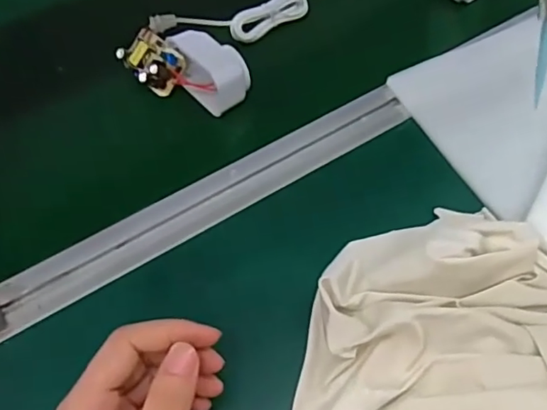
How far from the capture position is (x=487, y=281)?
32.5cm

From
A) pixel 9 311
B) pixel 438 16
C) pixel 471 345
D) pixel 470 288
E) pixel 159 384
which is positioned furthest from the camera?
pixel 438 16

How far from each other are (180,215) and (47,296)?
0.10 metres

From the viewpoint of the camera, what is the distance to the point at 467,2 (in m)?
0.52

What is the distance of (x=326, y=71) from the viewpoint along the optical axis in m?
0.57

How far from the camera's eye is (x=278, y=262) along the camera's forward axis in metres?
0.41

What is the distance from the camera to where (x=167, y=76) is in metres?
0.47

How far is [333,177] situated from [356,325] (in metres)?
0.15

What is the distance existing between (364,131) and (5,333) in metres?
0.29

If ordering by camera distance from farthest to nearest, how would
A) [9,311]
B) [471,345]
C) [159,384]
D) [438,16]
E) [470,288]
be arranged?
1. [438,16]
2. [9,311]
3. [470,288]
4. [471,345]
5. [159,384]

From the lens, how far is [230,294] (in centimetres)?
38.3

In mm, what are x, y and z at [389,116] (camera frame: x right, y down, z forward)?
(95, -71, 440)

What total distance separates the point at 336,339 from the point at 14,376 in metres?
0.22

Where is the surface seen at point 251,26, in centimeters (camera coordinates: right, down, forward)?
(-1.7, -15.8, 49.8)

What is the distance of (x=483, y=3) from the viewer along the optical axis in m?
0.52

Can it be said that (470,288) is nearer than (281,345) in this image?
Yes

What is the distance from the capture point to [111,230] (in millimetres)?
404

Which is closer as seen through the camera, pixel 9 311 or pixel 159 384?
pixel 159 384

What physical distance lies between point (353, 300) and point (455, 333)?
2.48 inches

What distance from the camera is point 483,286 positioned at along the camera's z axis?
0.33m

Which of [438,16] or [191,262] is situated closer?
[191,262]

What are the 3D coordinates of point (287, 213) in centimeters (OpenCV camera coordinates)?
(1.2, 0.7, 41.7)

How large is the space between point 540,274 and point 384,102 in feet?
0.62
